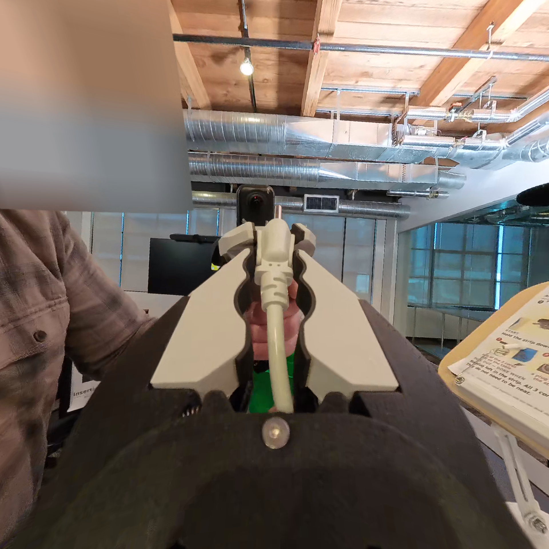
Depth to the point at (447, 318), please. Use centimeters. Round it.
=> I'd estimate 482cm.
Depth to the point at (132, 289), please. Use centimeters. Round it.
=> I'd estimate 475cm.
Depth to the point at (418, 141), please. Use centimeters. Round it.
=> I'd estimate 237cm.
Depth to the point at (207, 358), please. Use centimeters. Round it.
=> I'd estimate 7cm.
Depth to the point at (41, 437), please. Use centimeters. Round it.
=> I'd estimate 26cm.
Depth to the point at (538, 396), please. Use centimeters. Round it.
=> I'd estimate 24cm.
